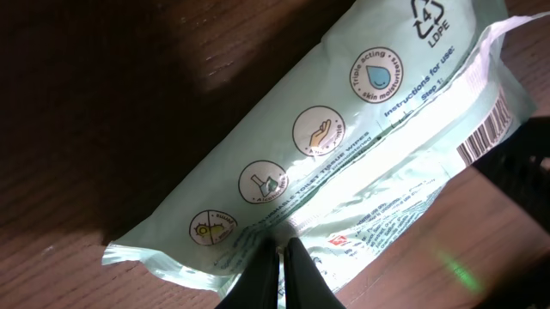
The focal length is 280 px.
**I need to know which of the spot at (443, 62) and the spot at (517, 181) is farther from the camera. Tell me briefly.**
The spot at (517, 181), it's more distant.

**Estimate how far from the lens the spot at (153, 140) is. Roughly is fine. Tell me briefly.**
About 7 cm from the camera.

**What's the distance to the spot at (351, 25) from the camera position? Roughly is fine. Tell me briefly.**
The camera is 7 cm from the spot at (351, 25).

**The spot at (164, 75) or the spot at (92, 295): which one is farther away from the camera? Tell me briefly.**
The spot at (92, 295) lies farther out.

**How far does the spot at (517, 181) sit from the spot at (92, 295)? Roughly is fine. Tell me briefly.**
roughly 16 cm

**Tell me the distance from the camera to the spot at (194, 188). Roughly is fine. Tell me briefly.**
Maybe 8 cm.

